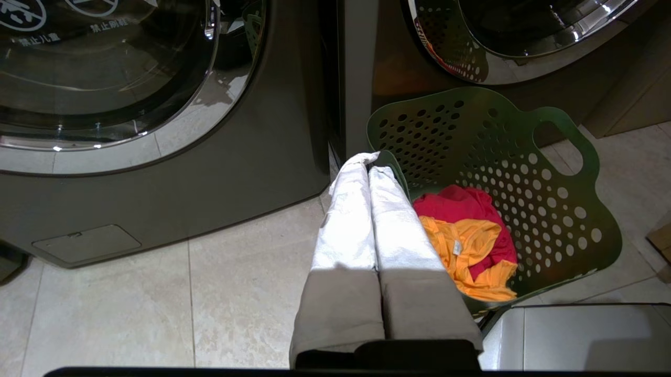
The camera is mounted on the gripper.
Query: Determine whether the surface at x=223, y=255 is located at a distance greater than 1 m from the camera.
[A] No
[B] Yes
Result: A
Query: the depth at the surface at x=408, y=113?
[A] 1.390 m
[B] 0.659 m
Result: B
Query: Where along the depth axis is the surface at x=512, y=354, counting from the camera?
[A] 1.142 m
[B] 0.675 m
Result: B
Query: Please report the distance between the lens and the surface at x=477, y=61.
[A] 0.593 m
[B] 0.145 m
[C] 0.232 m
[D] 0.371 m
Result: A
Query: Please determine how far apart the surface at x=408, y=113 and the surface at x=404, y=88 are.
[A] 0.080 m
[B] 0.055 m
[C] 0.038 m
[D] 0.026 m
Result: B
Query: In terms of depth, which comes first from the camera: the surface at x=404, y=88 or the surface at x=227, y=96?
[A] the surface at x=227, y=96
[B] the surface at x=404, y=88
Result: A
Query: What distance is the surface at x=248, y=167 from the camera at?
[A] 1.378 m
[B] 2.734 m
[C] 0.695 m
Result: C
